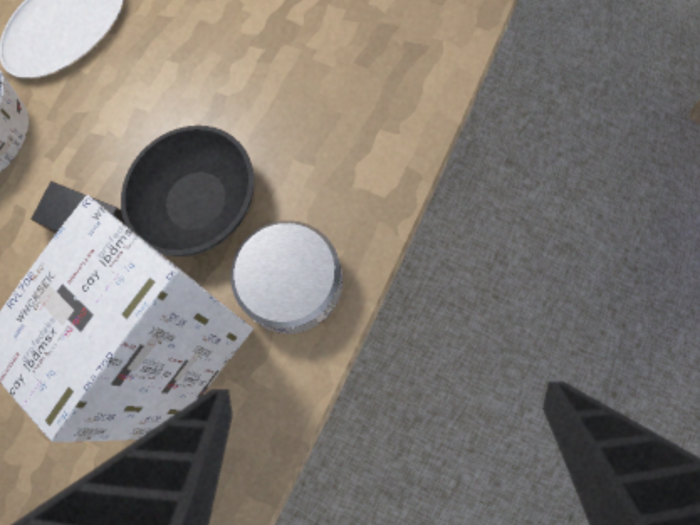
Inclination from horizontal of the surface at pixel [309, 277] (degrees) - 0 deg
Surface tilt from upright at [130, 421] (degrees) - 0 deg
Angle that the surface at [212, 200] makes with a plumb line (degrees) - 90 deg
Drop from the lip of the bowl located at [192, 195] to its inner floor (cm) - 3 cm
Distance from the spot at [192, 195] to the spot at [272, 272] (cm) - 12 cm
